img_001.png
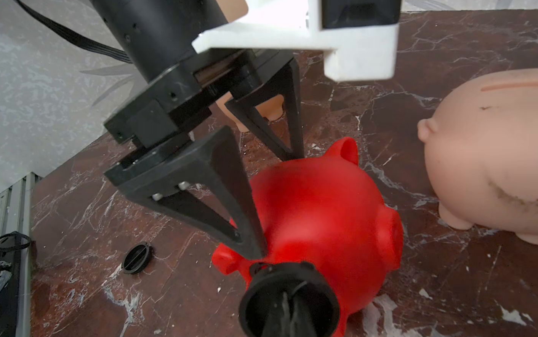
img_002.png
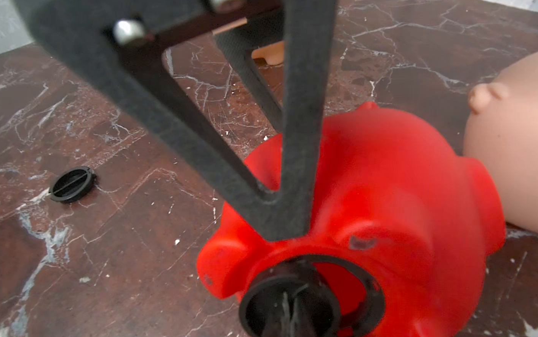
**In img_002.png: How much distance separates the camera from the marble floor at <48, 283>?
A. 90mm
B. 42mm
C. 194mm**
C.

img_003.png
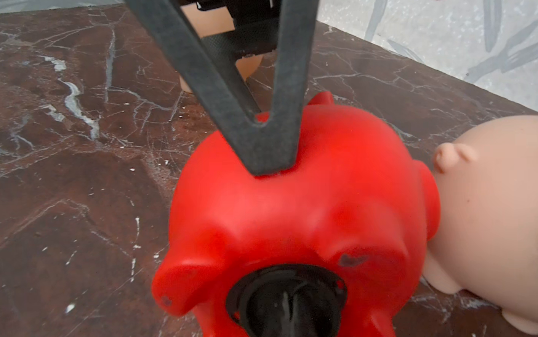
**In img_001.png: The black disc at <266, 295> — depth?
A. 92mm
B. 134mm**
A.

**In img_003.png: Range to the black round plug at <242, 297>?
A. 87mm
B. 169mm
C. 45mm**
A.

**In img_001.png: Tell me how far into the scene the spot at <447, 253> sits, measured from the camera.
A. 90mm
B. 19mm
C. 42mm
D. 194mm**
D.

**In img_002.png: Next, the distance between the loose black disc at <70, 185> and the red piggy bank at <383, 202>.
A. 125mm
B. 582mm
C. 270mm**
C.

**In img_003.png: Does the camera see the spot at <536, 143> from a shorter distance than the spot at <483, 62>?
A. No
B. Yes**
B.

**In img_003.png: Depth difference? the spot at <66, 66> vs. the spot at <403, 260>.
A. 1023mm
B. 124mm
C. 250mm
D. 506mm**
C.

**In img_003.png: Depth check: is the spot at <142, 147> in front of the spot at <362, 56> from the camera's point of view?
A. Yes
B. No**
A.

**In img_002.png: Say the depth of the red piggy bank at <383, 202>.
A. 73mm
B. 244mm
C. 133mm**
A.

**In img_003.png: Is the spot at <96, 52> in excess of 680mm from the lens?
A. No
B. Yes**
A.

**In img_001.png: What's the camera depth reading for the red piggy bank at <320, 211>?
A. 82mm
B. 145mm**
B.

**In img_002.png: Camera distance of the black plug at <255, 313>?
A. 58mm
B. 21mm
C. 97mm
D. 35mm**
C.

